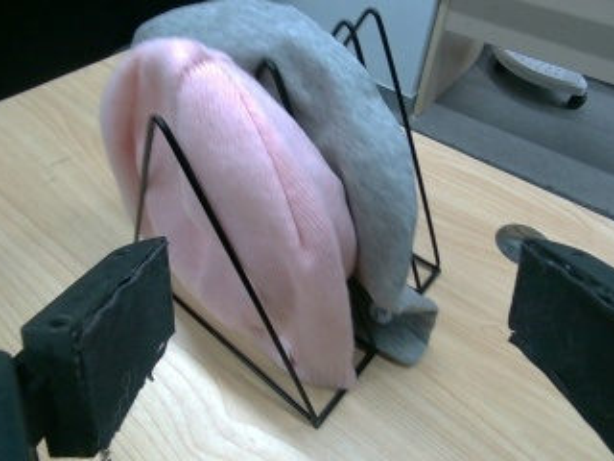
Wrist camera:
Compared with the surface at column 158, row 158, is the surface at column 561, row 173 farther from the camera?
yep
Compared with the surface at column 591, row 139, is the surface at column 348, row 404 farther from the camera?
nope
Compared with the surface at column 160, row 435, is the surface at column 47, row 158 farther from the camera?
yep
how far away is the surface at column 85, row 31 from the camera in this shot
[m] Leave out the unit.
1.283
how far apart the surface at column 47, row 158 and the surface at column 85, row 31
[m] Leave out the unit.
1.110
